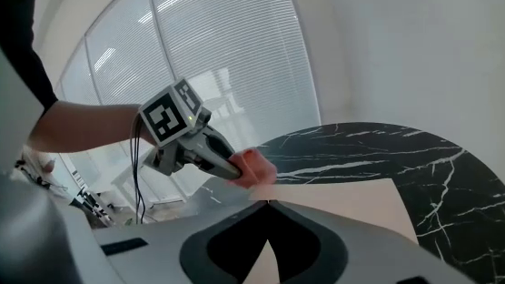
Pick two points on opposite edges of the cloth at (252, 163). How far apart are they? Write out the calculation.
Actual span ≈ 7.2 cm
Endpoints: (252, 148), (253, 185)
Apparent span = √((253 - 252)² + (185 - 148)²) = 37 px
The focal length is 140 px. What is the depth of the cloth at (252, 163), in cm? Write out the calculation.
Distance = focal length × actual span / apparent span = 140 × 7.2 / 37 = 27.2 cm
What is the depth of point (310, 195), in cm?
20.3
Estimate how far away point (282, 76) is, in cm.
104.6
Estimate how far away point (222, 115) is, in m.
1.126
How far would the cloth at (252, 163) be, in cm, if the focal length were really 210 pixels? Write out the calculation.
Distance = focal length × actual span / apparent span = 210 × 7.2 / 37 = 40.9 cm
